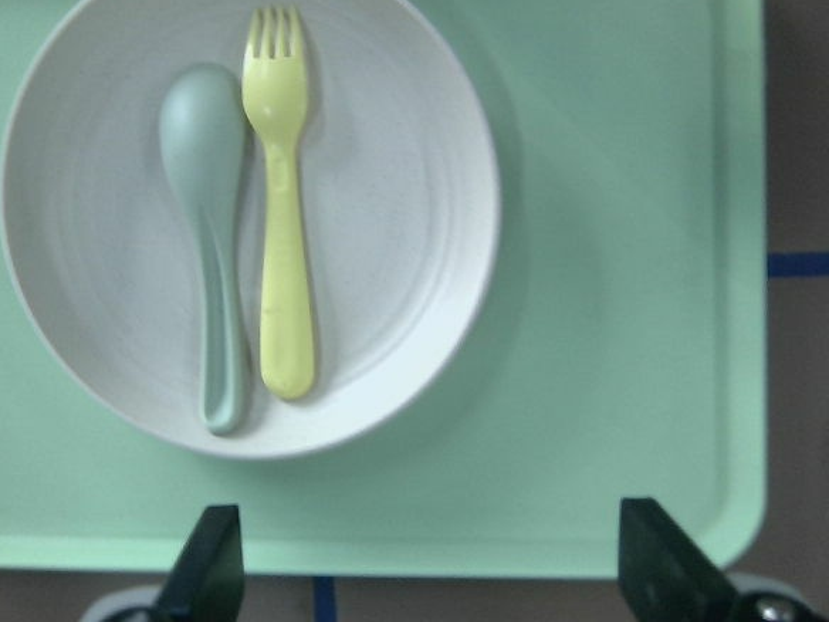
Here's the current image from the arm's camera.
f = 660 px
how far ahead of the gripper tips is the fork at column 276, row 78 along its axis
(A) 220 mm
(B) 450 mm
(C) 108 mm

(C)

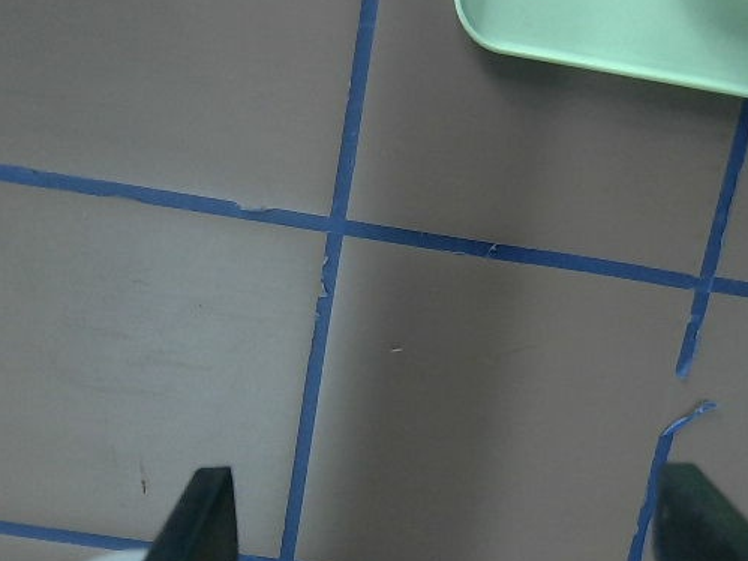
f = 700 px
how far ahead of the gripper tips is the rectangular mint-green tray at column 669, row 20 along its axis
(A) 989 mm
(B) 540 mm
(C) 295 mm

(C)

